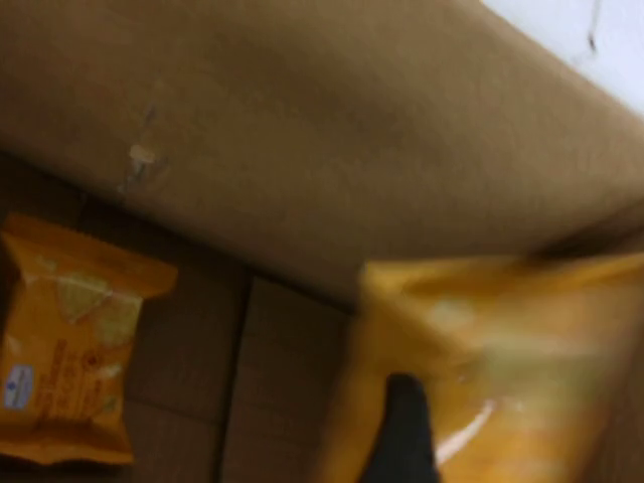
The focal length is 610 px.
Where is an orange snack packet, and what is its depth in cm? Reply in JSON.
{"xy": [78, 289], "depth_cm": 26.3}
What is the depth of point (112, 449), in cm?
25.0
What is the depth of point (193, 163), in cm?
25.5
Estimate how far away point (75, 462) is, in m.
0.25
